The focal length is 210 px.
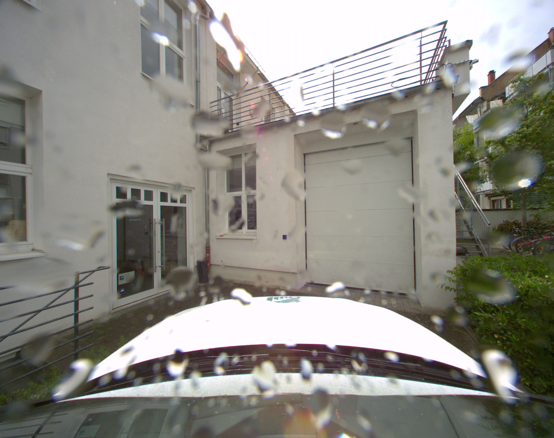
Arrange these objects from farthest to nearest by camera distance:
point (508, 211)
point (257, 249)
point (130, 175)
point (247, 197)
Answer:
point (508, 211) → point (247, 197) → point (257, 249) → point (130, 175)

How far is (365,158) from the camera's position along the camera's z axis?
4.91m

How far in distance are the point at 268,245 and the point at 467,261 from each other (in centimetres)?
373

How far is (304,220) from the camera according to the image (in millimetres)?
5496

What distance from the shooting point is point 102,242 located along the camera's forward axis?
3.78m

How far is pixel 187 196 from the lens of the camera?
18.6 ft

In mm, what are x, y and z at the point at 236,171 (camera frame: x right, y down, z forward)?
(-1507, -1564, 7119)

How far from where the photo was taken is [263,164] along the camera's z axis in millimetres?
5289

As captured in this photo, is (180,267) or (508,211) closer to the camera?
(180,267)

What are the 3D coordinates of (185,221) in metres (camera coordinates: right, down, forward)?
(-2.67, 0.10, 5.80)

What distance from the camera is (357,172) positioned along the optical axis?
5.00 metres

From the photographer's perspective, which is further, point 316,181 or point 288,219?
point 316,181

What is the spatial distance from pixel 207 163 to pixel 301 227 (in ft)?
10.5

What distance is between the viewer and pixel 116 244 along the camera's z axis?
394 centimetres

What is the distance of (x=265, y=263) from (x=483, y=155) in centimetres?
1063

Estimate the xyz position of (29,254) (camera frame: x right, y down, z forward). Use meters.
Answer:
(-3.57, 0.52, 2.94)

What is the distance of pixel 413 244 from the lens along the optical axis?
172 inches

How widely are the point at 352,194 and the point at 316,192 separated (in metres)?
0.91

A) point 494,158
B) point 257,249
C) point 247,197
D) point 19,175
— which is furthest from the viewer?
point 494,158

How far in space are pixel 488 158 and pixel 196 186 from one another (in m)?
11.6

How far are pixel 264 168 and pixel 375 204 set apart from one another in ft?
9.24

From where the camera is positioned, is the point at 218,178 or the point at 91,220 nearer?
the point at 91,220

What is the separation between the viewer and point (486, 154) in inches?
341
